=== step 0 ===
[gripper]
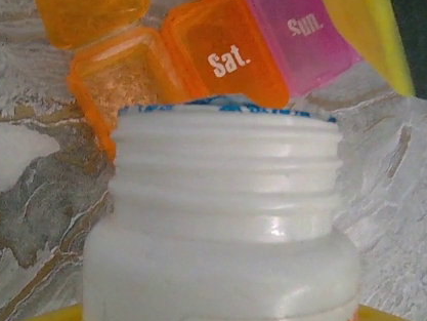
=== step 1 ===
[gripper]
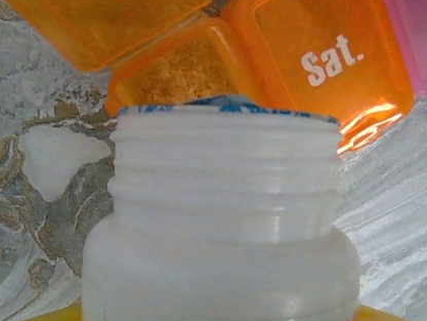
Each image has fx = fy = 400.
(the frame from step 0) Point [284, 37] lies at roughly thirteen centimetres from the camera.
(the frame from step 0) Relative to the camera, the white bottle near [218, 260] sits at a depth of five centimetres.
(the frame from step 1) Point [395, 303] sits fourteen centimetres from the camera.
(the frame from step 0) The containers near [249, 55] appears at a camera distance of twelve centimetres.
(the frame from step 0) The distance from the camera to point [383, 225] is seventeen centimetres.
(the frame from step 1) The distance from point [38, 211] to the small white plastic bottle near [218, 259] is seven centimetres.
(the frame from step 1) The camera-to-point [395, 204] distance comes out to twelve centimetres.
